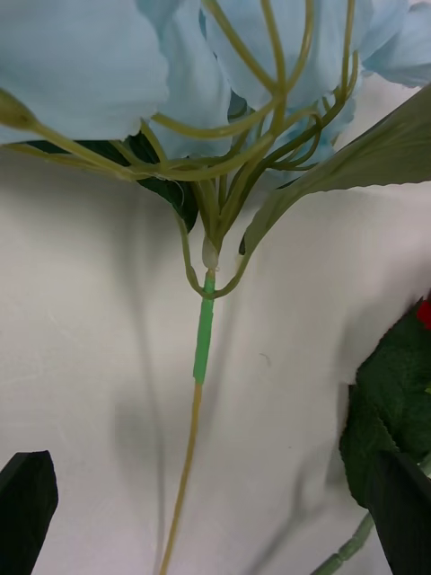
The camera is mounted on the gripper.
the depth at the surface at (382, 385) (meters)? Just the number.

0.159

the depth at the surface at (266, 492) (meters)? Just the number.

0.174

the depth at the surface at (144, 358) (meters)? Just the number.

0.151

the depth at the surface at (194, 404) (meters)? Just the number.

0.159

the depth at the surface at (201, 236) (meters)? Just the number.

0.147

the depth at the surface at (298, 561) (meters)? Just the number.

0.186

